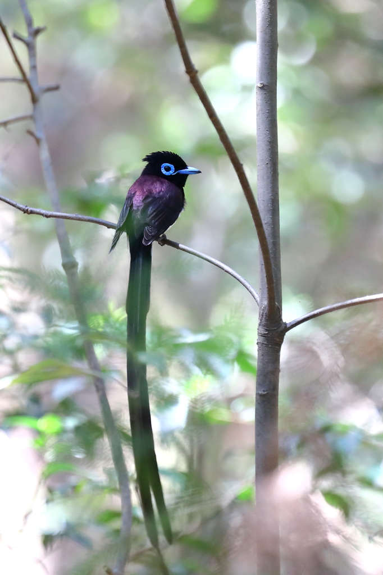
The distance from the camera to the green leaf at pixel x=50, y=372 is 592 millimeters.
